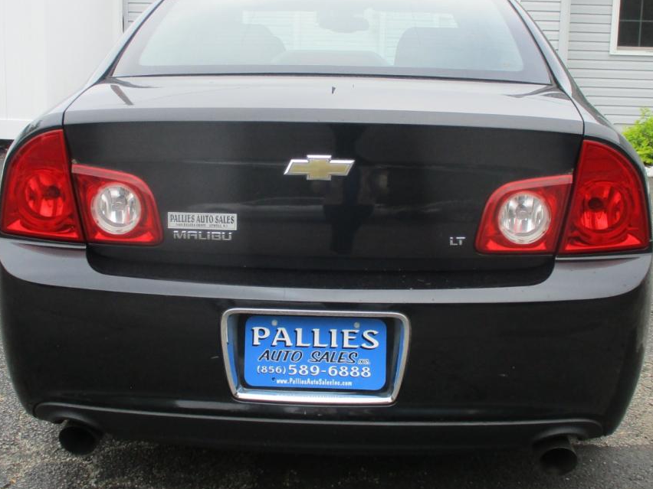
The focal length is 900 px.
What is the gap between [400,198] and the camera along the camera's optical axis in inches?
83.4

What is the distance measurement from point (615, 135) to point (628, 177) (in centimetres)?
11

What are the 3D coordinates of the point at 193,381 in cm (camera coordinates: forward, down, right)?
(215, 32, -31)

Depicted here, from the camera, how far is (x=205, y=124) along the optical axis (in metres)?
2.12

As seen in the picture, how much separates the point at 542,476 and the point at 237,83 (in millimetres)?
1483

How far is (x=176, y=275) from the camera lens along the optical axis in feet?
7.06

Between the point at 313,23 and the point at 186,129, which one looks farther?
the point at 313,23

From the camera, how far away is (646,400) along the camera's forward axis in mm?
3369

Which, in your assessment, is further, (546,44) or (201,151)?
(546,44)

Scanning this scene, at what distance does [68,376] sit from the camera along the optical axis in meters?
2.21

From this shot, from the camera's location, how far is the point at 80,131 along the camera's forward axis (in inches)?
85.4

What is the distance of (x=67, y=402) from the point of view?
224 cm

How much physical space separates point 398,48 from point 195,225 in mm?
1023

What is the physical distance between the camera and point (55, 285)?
7.11 feet

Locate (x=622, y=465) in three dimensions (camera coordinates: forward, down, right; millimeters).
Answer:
(2854, 689, 924)

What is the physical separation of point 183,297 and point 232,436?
364 mm

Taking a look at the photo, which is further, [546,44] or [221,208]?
[546,44]

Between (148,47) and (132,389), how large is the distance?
1140mm

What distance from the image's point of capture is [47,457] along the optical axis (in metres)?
2.83

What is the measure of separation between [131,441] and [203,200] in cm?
86

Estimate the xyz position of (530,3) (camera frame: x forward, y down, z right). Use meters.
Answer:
(10.82, -2.92, 2.47)
